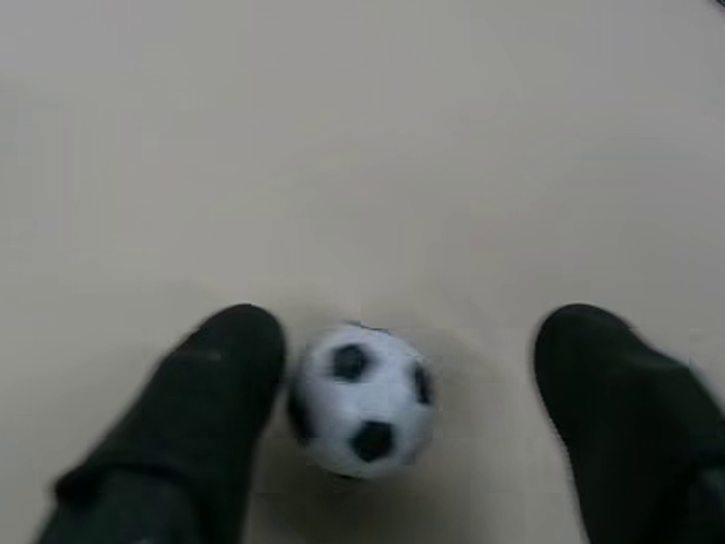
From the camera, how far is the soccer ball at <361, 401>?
The soccer ball at <361, 401> sits about 90 mm away.
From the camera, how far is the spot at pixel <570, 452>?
The spot at pixel <570, 452> sits about 96 mm away.
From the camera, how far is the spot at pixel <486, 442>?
The spot at pixel <486, 442> sits about 103 mm away.
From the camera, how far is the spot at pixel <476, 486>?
The spot at pixel <476, 486> sits about 99 mm away.
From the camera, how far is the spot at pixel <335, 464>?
The spot at pixel <335, 464> sits about 90 mm away.
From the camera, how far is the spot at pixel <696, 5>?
The spot at pixel <696, 5> sits about 211 mm away.
